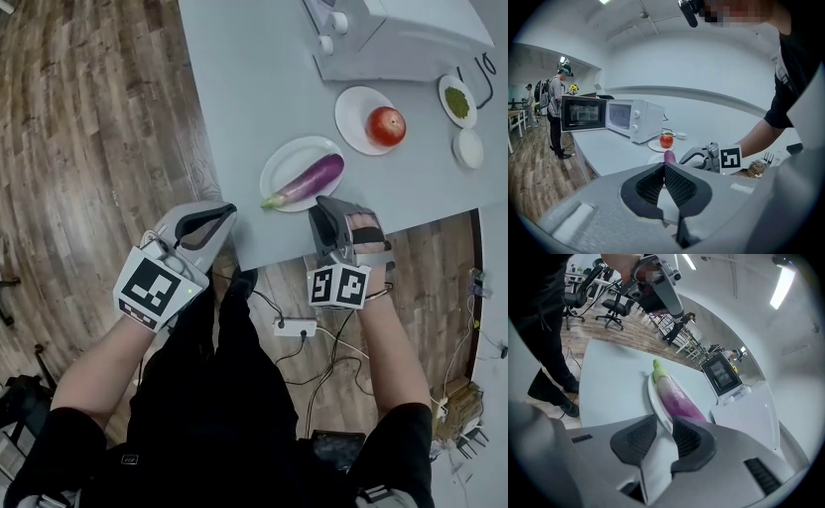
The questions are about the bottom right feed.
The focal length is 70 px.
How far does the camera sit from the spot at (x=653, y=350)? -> From the viewpoint of this photo, the spot at (x=653, y=350) is 72.9 inches away.
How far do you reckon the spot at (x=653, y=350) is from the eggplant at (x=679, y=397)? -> Taking depth into account, the spot at (x=653, y=350) and the eggplant at (x=679, y=397) are 75.7 inches apart.
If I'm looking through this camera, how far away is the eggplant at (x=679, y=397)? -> The eggplant at (x=679, y=397) sits 5.0 inches from the camera.
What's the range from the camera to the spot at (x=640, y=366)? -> The range from the camera to the spot at (x=640, y=366) is 6.6 inches.
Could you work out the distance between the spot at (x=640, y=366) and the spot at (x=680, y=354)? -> The real-world distance between the spot at (x=640, y=366) and the spot at (x=680, y=354) is approximately 138.3 inches.
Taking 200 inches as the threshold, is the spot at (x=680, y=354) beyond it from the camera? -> No
